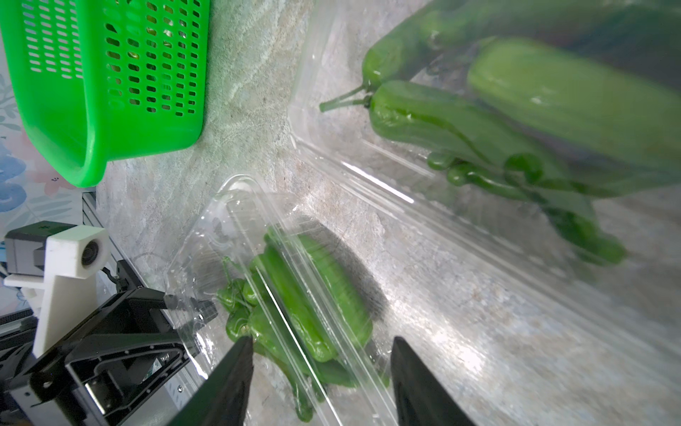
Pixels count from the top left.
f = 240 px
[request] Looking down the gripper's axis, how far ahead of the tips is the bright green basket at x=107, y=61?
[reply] About 0.114 m.
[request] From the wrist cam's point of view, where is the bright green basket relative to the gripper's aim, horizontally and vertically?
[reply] Left by 0.142 m and up by 0.101 m.
